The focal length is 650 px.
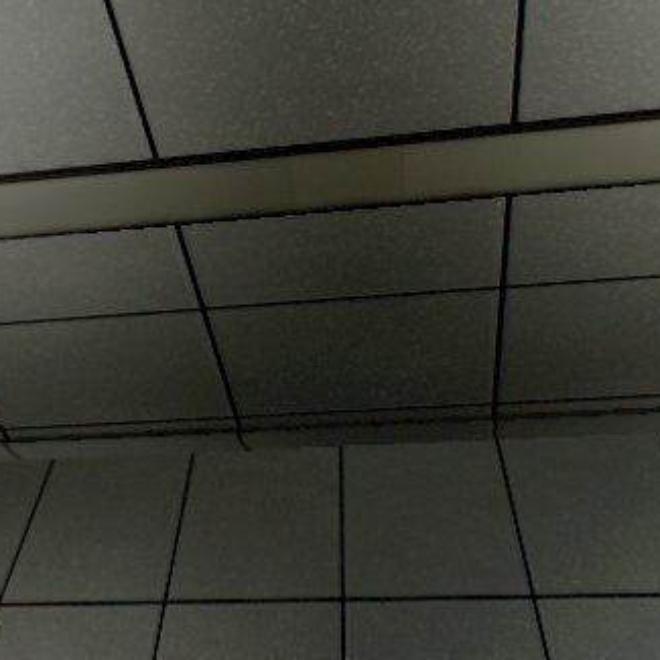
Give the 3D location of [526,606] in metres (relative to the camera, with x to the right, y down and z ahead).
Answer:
(0.51, 0.69, 1.86)

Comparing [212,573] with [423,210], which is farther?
[212,573]

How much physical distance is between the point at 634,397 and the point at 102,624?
1.67 metres

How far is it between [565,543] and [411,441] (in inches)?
20.3

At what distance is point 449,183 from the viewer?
1.46 m

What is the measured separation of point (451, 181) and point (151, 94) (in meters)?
0.70

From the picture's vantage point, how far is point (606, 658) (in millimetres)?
1770

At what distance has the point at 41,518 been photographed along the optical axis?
85.5 inches

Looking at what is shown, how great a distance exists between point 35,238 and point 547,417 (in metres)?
1.59

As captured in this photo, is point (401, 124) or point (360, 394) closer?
point (401, 124)

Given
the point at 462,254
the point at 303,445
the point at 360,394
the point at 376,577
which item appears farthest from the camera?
the point at 303,445

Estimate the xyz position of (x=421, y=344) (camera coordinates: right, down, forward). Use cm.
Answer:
(26, 3, 191)

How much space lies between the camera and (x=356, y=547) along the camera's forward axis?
6.60 feet

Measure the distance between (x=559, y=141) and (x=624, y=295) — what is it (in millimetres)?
572

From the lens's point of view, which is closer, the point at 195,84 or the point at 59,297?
the point at 195,84

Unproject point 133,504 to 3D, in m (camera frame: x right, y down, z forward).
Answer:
(-0.64, 0.54, 2.17)

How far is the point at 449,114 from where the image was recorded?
1378mm

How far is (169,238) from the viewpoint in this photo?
1633 millimetres

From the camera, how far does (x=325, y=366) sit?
199 centimetres

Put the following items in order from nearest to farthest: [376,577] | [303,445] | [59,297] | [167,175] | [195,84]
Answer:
[195,84] < [167,175] < [59,297] < [376,577] < [303,445]

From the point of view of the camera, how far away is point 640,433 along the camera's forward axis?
217 cm

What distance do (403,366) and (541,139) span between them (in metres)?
0.83

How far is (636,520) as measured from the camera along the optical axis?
1986 mm
